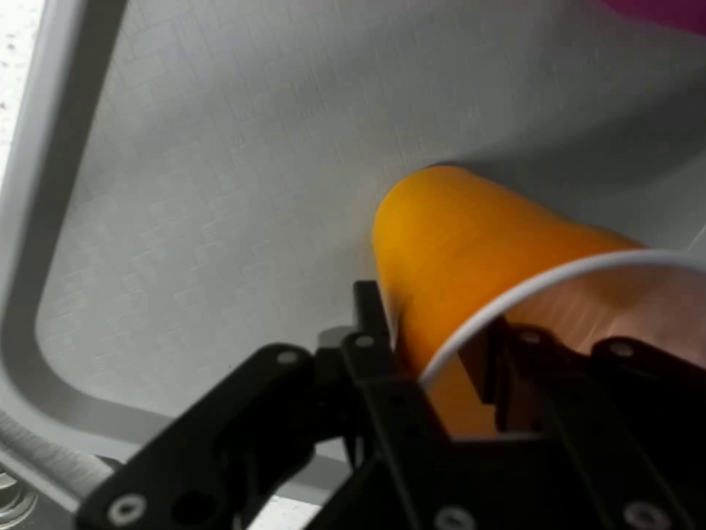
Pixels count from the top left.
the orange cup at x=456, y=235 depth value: 6 inches
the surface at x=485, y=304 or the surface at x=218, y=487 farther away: the surface at x=485, y=304
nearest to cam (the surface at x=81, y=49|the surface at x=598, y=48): the surface at x=81, y=49
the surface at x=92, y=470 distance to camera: 11 inches
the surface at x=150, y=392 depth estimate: 10 inches
